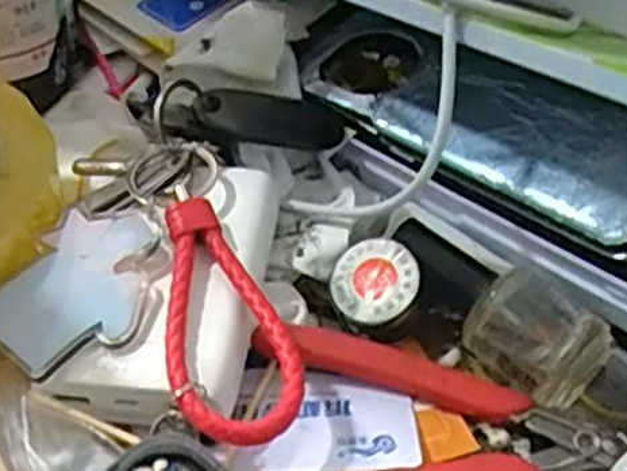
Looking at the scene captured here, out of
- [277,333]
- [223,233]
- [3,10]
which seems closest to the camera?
[277,333]

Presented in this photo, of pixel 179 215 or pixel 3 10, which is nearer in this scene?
pixel 179 215

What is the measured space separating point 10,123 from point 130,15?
5.21 inches

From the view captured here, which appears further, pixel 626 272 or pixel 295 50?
pixel 295 50

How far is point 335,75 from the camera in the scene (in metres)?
0.369

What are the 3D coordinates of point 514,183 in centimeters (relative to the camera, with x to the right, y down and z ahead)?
(7.0, -1.8, 29.8)

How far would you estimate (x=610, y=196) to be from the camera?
284mm

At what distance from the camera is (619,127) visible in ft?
0.986

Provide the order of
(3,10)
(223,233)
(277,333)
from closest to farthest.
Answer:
(277,333) → (223,233) → (3,10)

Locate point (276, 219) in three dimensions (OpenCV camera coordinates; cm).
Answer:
(-1.4, -0.6, 31.8)

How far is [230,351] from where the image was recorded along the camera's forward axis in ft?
0.866

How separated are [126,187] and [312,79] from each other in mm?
106

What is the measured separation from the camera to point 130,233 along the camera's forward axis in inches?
11.07

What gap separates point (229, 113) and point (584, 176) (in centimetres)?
13.3

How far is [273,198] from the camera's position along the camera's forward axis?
31.8 cm

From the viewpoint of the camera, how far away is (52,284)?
268 millimetres

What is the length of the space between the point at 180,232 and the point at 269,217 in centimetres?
4.7

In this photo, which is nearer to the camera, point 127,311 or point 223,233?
point 127,311

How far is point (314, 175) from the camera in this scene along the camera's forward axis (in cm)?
34.4

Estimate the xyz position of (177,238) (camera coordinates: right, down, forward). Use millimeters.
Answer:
(-44, 1, 276)

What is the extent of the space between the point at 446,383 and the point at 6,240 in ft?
0.482

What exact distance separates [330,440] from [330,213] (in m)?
0.094

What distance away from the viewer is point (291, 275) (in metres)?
0.311
